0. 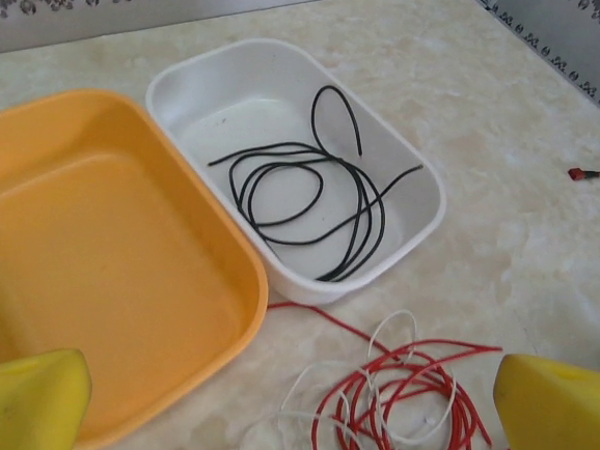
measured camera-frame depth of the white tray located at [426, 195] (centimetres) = 33.6
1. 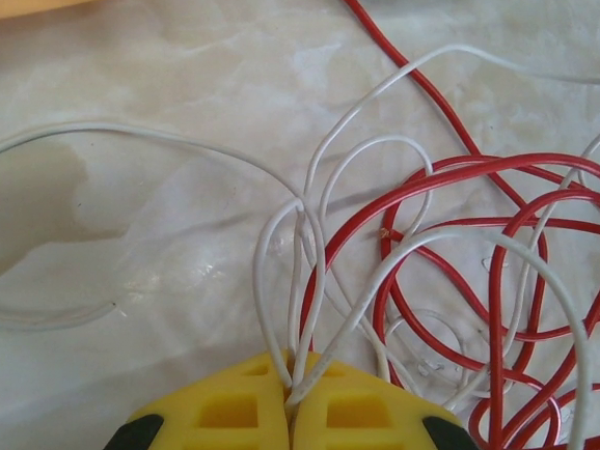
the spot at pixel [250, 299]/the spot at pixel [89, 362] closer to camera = spot at pixel [89, 362]
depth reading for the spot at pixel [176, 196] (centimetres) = 10.2
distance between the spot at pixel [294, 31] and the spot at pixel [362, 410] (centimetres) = 11.1
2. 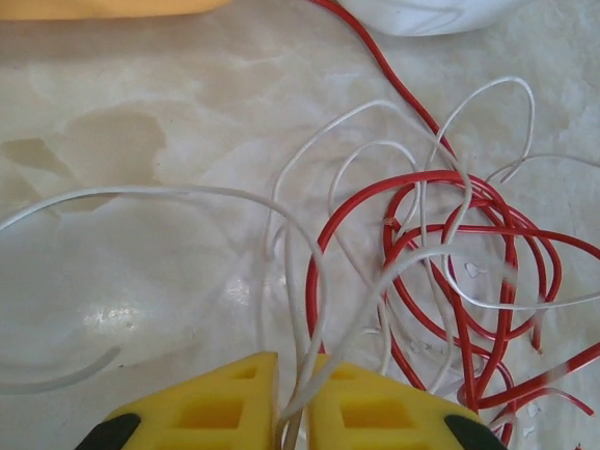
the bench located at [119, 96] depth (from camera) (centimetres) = 11.2
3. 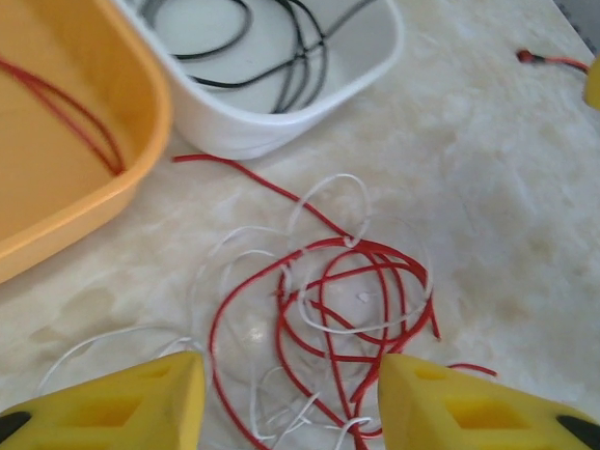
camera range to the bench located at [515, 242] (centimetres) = 32.5
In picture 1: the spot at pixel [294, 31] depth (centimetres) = 12.9
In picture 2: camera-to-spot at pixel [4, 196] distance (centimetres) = 9.2
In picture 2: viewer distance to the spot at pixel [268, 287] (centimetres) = 12.7
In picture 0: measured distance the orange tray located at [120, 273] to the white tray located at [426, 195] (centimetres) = 24.9
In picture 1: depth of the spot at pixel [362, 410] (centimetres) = 7.3
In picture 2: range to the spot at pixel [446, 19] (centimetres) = 16.9
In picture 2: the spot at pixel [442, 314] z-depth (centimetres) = 16.8
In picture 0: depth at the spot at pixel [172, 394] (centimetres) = 21.4
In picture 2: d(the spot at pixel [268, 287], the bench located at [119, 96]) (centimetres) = 7.0
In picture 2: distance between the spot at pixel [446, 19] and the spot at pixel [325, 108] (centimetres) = 6.6
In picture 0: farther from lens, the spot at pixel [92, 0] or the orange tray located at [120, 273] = spot at pixel [92, 0]
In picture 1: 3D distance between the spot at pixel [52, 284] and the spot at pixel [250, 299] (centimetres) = 4.7
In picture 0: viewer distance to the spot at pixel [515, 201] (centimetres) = 42.1
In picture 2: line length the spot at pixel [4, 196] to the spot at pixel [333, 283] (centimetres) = 9.8
